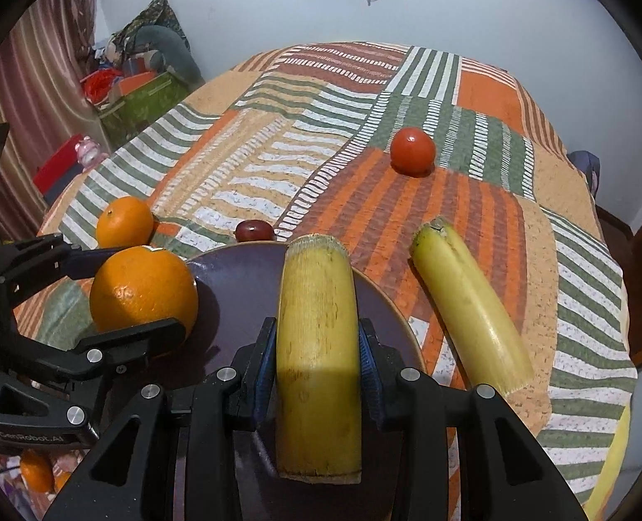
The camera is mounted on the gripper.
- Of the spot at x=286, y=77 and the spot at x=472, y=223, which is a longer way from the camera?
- the spot at x=286, y=77
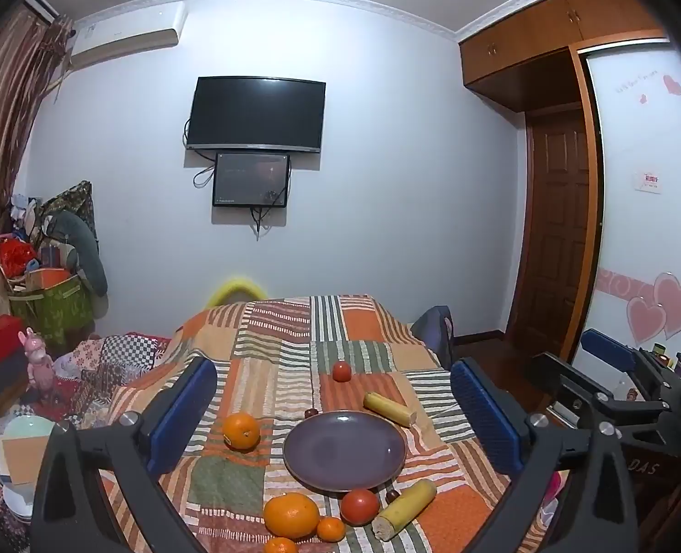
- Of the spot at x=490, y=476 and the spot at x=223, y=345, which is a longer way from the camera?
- the spot at x=223, y=345
